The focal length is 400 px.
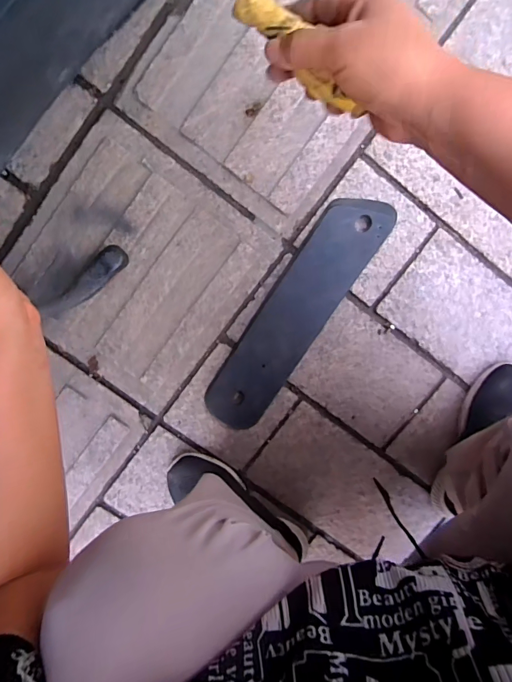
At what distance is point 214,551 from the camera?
250 mm

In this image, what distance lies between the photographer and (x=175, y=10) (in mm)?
512

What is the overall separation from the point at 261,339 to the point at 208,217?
7.21 inches

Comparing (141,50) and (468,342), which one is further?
(468,342)

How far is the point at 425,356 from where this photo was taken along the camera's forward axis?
0.596 m

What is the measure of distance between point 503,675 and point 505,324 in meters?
0.522

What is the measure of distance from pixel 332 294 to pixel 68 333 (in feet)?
1.242

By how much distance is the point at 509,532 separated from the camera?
0.970 feet

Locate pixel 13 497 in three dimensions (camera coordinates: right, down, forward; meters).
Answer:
(-0.184, 0.119, 0.304)

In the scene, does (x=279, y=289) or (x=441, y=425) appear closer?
(x=279, y=289)

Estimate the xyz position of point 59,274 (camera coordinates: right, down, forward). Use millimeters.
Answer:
(-271, -92, 551)

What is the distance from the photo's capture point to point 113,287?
55.6 centimetres

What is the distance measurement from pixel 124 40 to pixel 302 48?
0.383 metres

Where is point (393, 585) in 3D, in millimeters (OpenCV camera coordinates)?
(84, 150, 244)

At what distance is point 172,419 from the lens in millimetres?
590

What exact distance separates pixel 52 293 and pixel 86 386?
139 mm

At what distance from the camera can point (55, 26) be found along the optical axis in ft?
0.881

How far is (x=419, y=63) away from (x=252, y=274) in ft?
1.152

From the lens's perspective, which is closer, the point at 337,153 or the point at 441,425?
the point at 337,153

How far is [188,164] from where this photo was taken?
53.9 centimetres

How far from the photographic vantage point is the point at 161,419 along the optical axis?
23.29 inches
